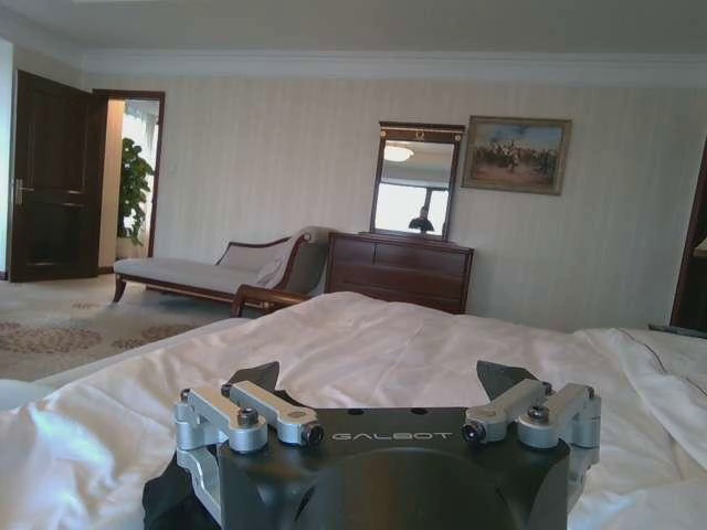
The depth of the point at (313, 158) is 3.91 meters.
Measured from the camera, the closer of the point at (630, 126) and the point at (96, 293) is the point at (630, 126).
The depth at the point at (588, 134) is 3.32 meters.
The point at (164, 436) is at a depth of 0.62 meters.
In this photo, of the point at (578, 163) and the point at (108, 161), the one closer to the camera is the point at (578, 163).
